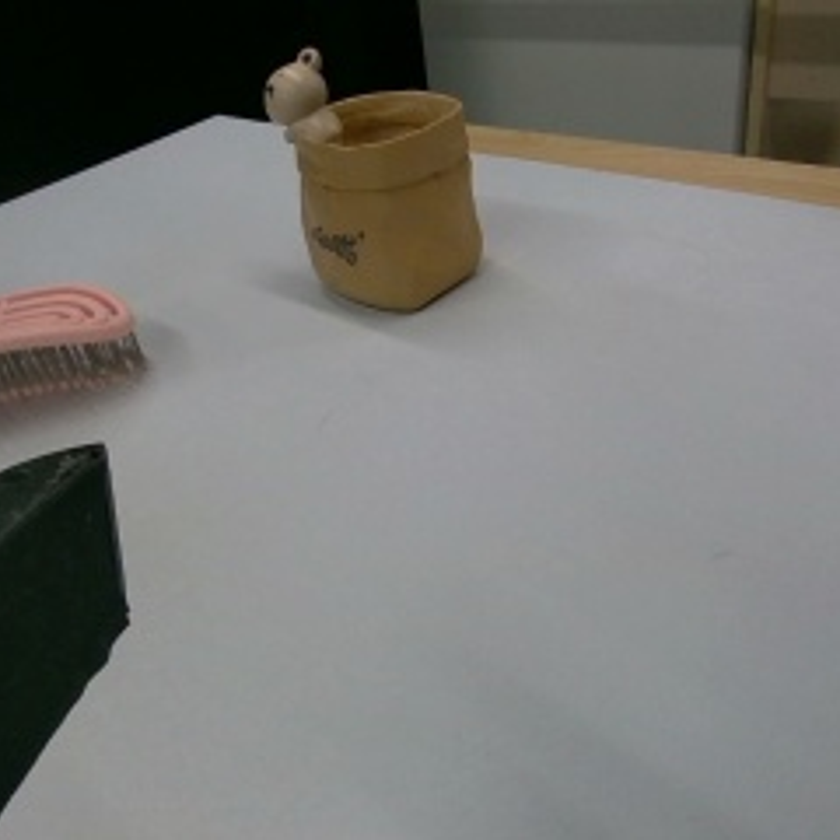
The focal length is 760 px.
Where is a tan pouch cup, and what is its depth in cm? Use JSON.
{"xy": [390, 197], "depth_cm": 31.0}
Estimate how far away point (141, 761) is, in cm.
18.8
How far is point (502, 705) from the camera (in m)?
0.184
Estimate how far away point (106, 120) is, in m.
1.247
